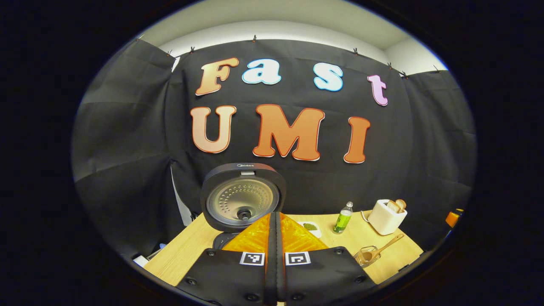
Operator: I wonder if the open rice cooker at pixel (240, 199) is further away from the camera than the point at (238, 83).
Robot: Nope.
Operator: Estimate depth: the point at (313, 249).
Robot: 7.1cm.
Operator: Depth to the point at (273, 205), please.
Robot: 37.1cm.
Operator: How far is the point at (253, 80) from where the picture was taken?
Robot: 67.7cm.
